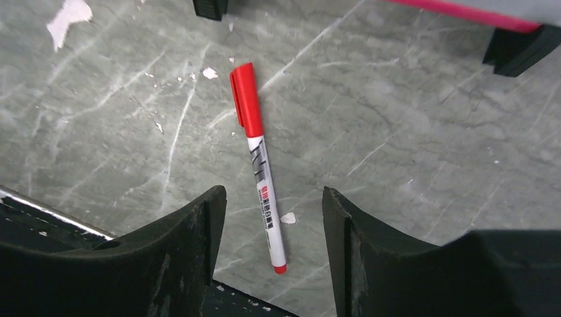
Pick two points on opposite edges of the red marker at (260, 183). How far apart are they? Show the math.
Actual size ≈ 13.9 cm
Edges: (240, 66), (277, 273)
Size in pixels = √((277 - 240)² + (273 - 66)²) = 210 px
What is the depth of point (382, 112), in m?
0.175
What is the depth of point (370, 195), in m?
0.192
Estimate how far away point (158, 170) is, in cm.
18.8
